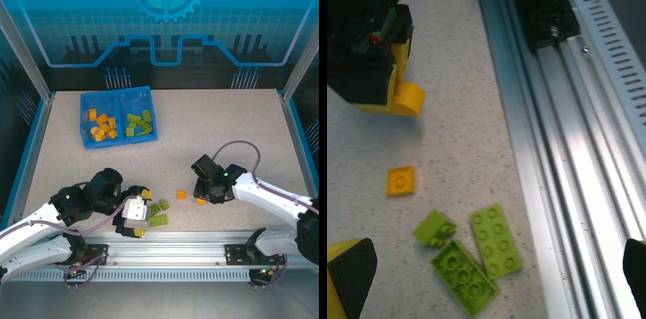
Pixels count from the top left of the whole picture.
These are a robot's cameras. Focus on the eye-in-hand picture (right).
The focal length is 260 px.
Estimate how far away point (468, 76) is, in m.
0.352
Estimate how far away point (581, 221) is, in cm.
25.4
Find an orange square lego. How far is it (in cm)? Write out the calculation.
Pixel: (400, 181)
Endpoints: (400, 167), (400, 195)
Size in the image = 195 - 167 = 28 px
Real size ≈ 3.4 cm
Distance = focal length × real size / size in the image = 260 × 3.4 / 28 = 31.6 cm
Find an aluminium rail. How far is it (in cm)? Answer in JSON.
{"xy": [575, 152], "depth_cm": 27.9}
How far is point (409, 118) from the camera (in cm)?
34.5
